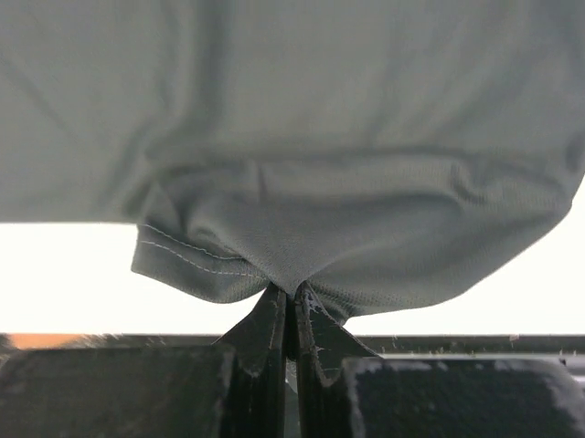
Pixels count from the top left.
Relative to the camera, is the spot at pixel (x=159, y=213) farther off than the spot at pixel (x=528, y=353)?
nope

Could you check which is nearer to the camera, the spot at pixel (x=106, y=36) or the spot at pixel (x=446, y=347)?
spot at pixel (x=106, y=36)

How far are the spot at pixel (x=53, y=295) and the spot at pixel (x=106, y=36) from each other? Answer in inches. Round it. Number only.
6

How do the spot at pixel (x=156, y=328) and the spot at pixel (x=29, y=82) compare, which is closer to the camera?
spot at pixel (x=29, y=82)

